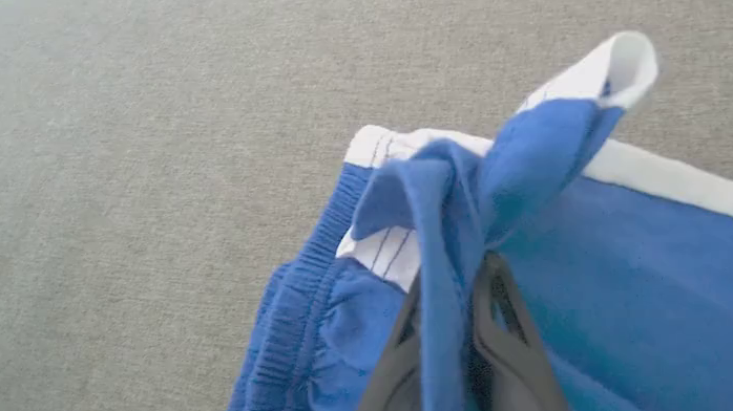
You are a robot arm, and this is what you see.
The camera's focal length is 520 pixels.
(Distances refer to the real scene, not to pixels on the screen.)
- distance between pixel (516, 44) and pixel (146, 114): 0.23 m
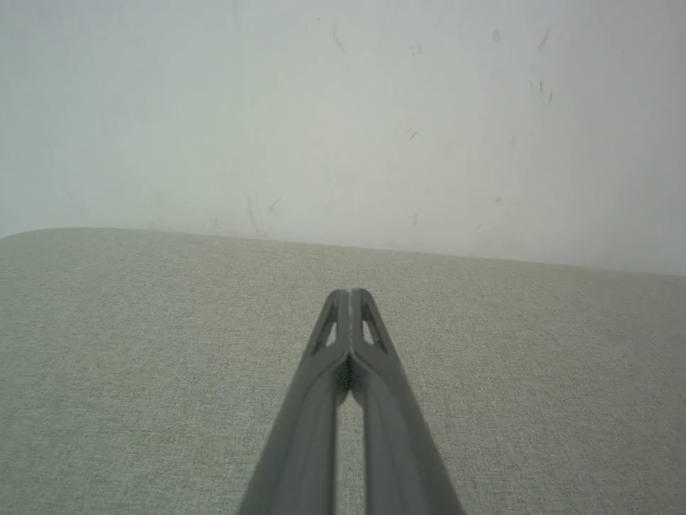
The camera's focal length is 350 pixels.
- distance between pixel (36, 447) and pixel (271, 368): 0.14 m
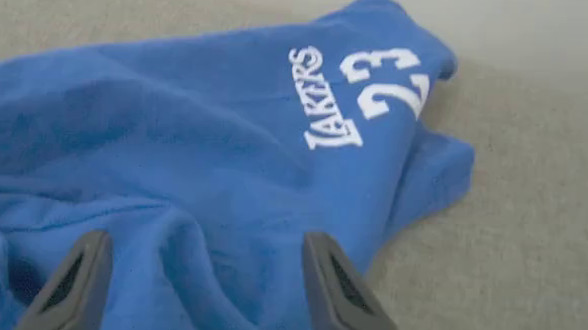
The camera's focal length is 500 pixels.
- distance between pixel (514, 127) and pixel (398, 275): 0.11 m
